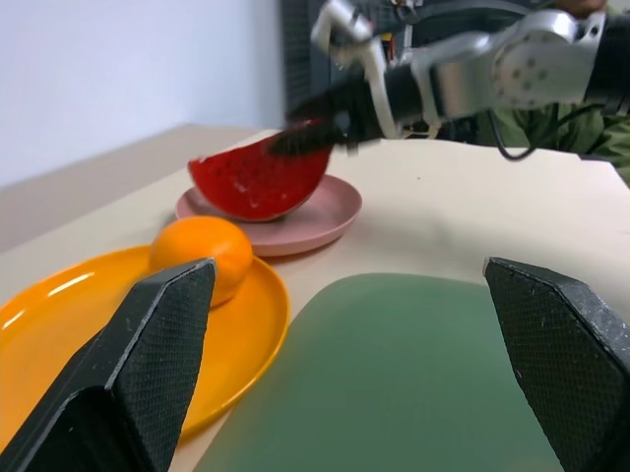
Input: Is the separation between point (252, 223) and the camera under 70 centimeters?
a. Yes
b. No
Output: a
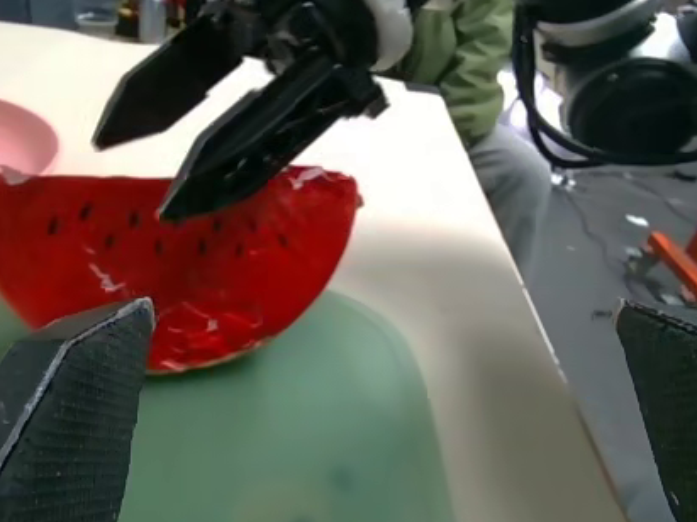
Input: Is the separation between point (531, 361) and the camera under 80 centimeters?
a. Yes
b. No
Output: a
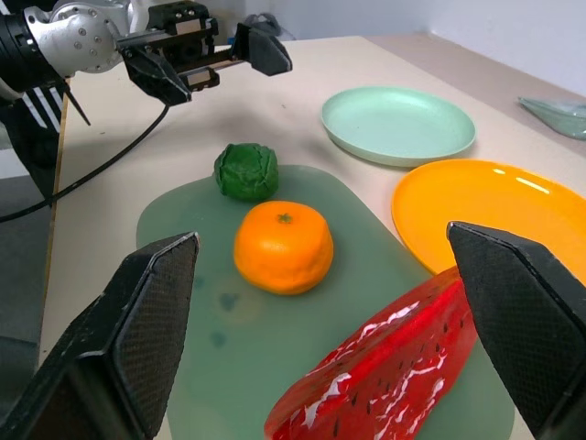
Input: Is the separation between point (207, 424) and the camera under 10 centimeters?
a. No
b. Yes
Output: a
